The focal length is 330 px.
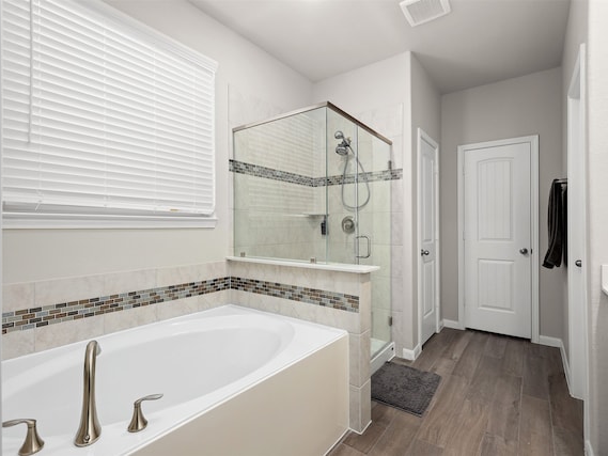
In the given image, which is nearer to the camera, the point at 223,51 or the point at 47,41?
the point at 47,41

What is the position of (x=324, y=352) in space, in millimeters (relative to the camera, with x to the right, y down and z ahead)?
(106, 652, 1693)

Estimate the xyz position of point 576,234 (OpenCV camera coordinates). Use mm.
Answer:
(1824, 43, 2148)

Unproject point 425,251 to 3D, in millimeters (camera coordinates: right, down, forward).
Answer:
(1186, 229, 3146)

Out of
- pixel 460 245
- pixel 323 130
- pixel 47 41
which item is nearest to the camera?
pixel 47 41

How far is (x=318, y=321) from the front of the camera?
201cm

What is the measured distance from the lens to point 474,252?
3.52 m

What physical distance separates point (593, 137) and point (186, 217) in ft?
7.48

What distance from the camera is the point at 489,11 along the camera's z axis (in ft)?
7.55

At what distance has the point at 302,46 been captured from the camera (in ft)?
9.25

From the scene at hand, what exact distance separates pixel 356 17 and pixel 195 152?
1.56 metres

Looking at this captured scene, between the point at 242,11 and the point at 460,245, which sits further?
the point at 460,245

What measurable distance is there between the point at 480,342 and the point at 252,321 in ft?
7.91

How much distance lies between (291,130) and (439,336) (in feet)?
8.51

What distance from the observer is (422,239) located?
3122 mm

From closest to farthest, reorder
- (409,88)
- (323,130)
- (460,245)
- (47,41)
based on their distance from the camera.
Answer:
(47,41)
(323,130)
(409,88)
(460,245)

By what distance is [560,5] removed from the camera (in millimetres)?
2229

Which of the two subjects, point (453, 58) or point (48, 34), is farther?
point (453, 58)

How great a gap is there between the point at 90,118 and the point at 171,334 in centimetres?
125

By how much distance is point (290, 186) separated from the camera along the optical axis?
8.30 ft

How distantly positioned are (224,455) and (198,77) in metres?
2.20

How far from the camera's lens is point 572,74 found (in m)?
2.10

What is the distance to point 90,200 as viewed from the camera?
5.66ft
